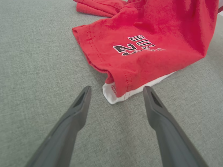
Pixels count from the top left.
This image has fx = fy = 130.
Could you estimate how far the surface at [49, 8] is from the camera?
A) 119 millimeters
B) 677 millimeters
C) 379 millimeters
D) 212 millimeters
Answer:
D) 212 millimeters
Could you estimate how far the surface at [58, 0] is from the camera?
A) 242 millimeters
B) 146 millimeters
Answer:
A) 242 millimeters
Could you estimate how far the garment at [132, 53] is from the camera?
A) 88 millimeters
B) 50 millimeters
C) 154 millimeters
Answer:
C) 154 millimeters
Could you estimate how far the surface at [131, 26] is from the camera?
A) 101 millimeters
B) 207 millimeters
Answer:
B) 207 millimeters
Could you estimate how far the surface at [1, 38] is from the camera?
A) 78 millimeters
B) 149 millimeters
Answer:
B) 149 millimeters
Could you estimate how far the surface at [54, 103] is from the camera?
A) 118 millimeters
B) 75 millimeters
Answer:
A) 118 millimeters
